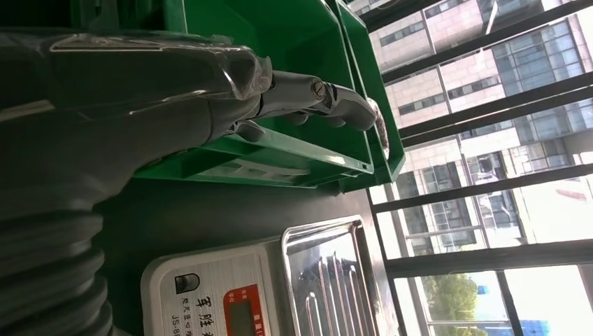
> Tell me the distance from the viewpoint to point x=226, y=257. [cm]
20.9 cm
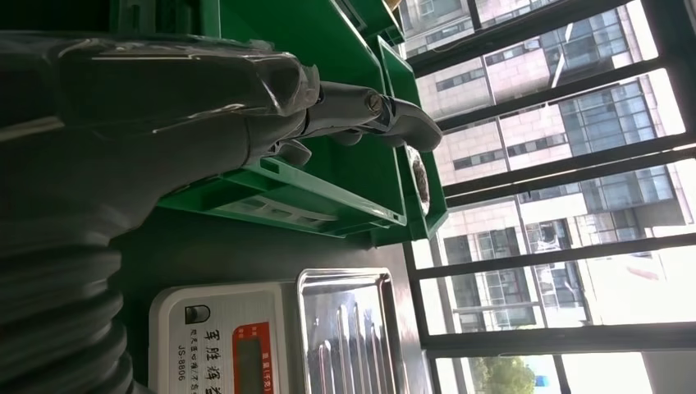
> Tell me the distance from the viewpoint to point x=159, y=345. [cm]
20.9 cm
